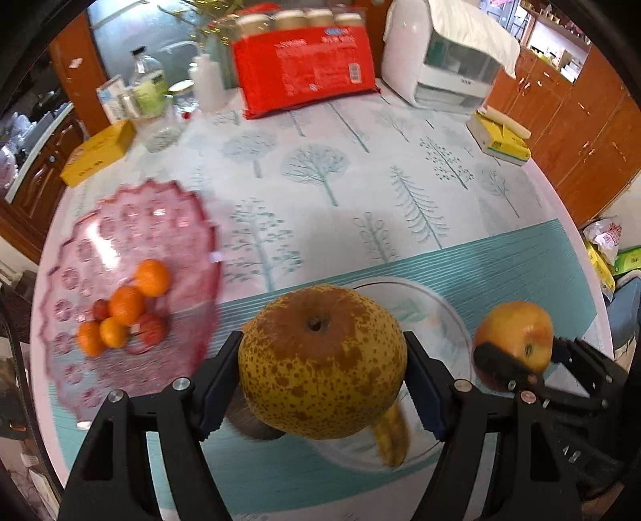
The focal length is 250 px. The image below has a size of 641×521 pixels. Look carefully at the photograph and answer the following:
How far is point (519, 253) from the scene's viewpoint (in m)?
0.288

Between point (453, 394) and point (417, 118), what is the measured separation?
1.690 feet

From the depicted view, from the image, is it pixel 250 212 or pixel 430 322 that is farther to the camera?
pixel 250 212

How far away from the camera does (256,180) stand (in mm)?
310

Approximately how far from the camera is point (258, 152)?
1.100ft

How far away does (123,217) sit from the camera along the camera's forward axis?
0.231 metres

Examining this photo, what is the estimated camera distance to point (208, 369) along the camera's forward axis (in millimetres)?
80

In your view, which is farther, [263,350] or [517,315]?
[517,315]

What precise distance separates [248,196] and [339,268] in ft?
0.491

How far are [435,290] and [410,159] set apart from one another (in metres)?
0.218

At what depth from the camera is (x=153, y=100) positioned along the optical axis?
0.317 meters

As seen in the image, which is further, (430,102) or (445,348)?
(430,102)

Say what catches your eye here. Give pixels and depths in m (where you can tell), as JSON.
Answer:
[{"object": "speckled brown pear", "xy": [322, 362], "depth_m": 0.074}, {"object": "clear glass plate", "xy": [452, 317]}, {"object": "pink scalloped dish", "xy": [119, 224], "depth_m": 0.231}]

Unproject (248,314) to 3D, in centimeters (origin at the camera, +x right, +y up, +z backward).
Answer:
(-7.1, -4.3, -23.9)

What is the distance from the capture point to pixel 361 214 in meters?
0.295

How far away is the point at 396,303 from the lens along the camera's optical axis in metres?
0.251

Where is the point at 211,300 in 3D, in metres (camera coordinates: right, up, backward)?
(-0.082, -0.022, -0.175)

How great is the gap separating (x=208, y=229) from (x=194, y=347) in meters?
0.100
